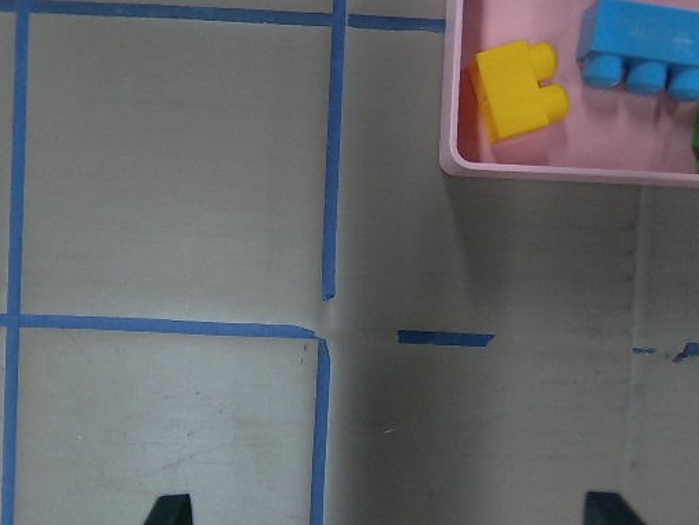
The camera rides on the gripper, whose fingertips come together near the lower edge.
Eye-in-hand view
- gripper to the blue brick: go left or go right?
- Pretty sure it's right.
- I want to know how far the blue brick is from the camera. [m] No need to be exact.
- Roughly 0.45m from the viewpoint.
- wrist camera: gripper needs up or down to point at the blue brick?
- Looks like up.
